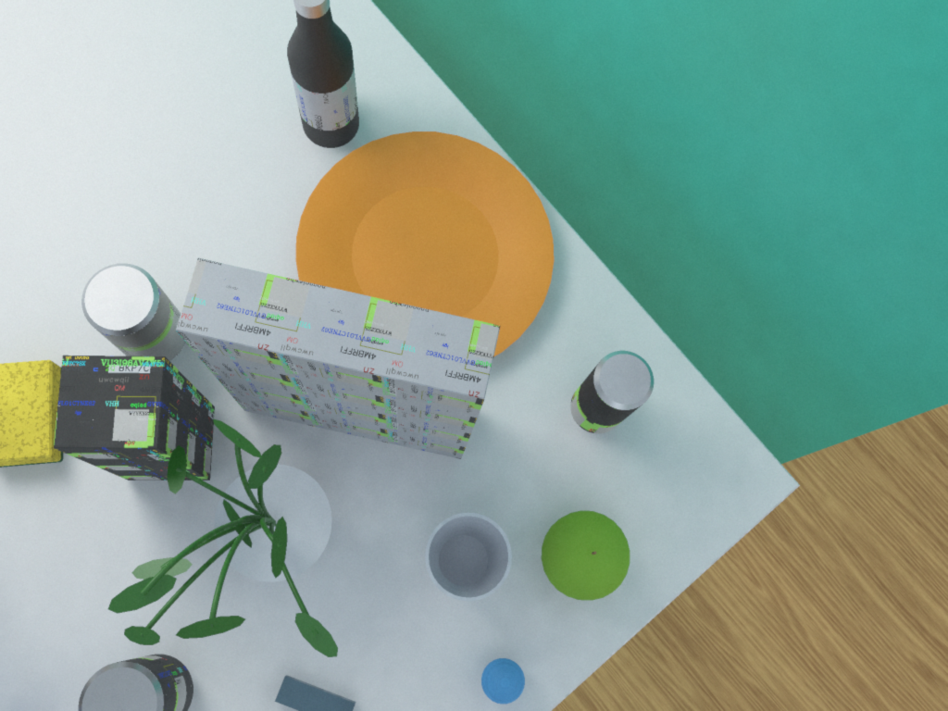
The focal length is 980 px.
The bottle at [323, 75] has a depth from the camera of 89.3 cm.
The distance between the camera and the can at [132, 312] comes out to 85.0 cm.
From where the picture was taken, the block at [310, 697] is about 88.7 cm away.
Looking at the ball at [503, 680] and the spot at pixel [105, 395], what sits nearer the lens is the spot at pixel [105, 395].
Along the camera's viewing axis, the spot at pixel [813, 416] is 109.4 cm out.
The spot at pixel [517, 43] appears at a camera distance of 109.5 cm.
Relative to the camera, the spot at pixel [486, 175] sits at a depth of 102.1 cm.
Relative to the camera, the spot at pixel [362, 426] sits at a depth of 89.5 cm.
